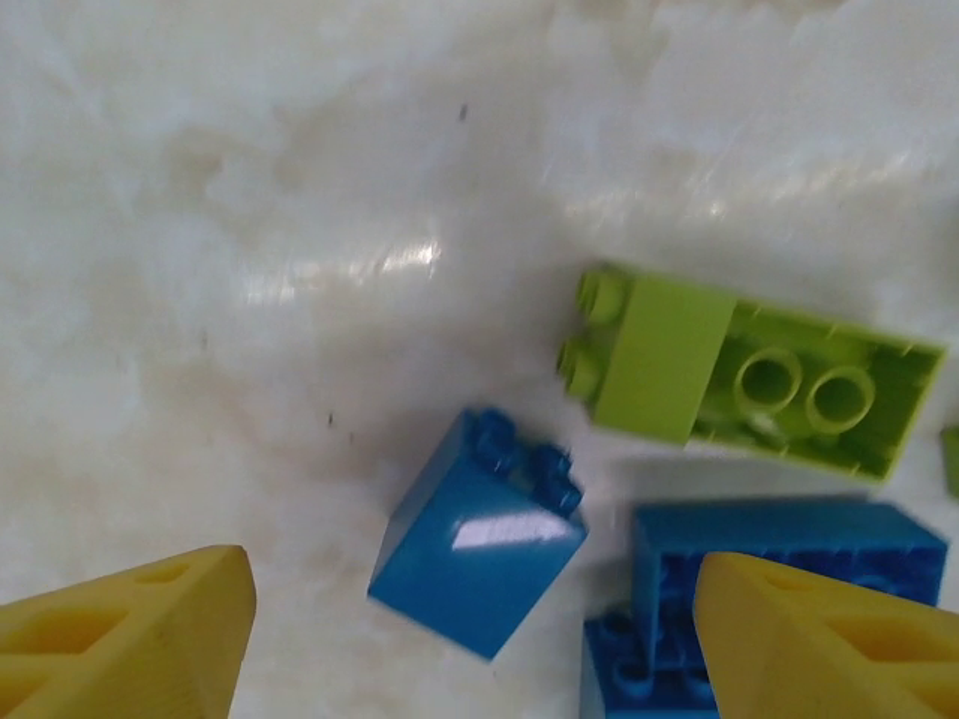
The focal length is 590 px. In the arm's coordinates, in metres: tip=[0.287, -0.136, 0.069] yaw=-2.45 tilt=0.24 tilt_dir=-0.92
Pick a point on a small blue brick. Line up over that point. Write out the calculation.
Small blue brick: pixel (480, 532)
Where the gripper would land: (473, 504)
Error right in the image ≈ 0.001 m
Error up in the image ≈ -0.006 m
Image right, in the arm's axes = (cos(yaw), sin(yaw)) = (cos(-2.45), sin(-2.45)) = (-0.770, -0.638)
Image up, in the arm's axes = (-sin(yaw), cos(yaw)) = (0.638, -0.770)
Move = error right * image right + error up * image up = 0.001 * (-0.770, -0.638) + (-0.006) * (0.638, -0.770) = (-0.005, 0.004) m
New position = tip + move = (0.287, -0.136) + (-0.005, 0.004) = (0.282, -0.132) m
Distance to move = sqrt((-0.005)^2 + 0.004^2) = 0.006 m
Lined up already (within 0.02 m)? 0.006 < 0.02, so yes
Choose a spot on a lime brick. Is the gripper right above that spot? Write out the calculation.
Lime brick: pixel (749, 367)
Where the gripper would land: (473, 504)
Error right in the image ≈ 0.060 m
Error up in the image ≈ 0.027 m
Image right, in the arm's axes = (cos(yaw), sin(yaw)) = (cos(-2.45), sin(-2.45)) = (-0.770, -0.638)
Image up, in the arm's axes = (-sin(yaw), cos(yaw)) = (0.638, -0.770)
Move = error right * image right + error up * image up = 0.060 * (-0.770, -0.638) + 0.027 * (0.638, -0.770) = (-0.029, -0.059) m
New position = tip + move = (0.287, -0.136) + (-0.029, -0.059) = (0.258, -0.195) m
Distance to move = sqrt((-0.029)^2 + (-0.059)^2) = 0.066 m
Lined up (within 0.02 m)? 0.066 >= 0.02, so no
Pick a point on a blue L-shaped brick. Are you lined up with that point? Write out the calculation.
Blue L-shaped brick: pixel (675, 537)
Where the gripper would land: (473, 504)
Error right in the image ≈ 0.047 m
Error up in the image ≈ -0.014 m
Image right, in the arm's axes = (cos(yaw), sin(yaw)) = (cos(-2.45), sin(-2.45)) = (-0.770, -0.638)
Image up, in the arm's axes = (-sin(yaw), cos(yaw)) = (0.638, -0.770)
Move = error right * image right + error up * image up = 0.047 * (-0.770, -0.638) + (-0.014) * (0.638, -0.770) = (-0.045, -0.019) m
New position = tip + move = (0.287, -0.136) + (-0.045, -0.019) = (0.242, -0.155) m
Distance to move = sqrt((-0.045)^2 + (-0.019)^2) = 0.049 m
Lined up (within 0.02 m)? 0.049 >= 0.02, so no
